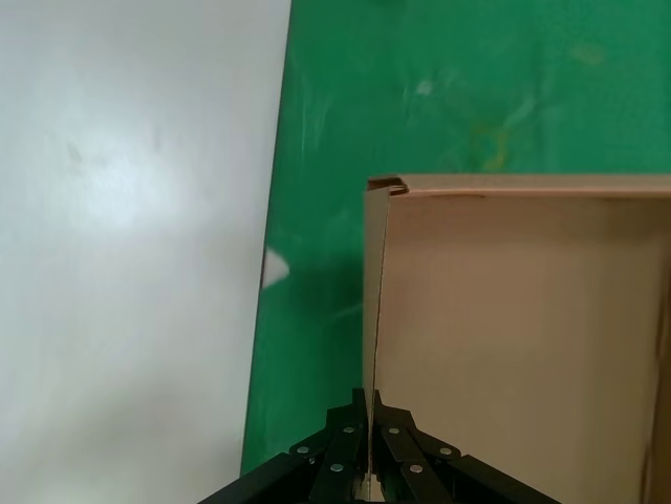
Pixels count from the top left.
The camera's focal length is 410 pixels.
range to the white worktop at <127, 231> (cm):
24.2
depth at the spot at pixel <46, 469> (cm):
21.5
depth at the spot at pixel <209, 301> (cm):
25.9
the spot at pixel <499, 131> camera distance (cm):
38.3
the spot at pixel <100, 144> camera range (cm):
23.9
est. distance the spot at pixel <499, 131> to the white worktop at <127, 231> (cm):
32.7
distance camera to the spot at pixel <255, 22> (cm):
28.8
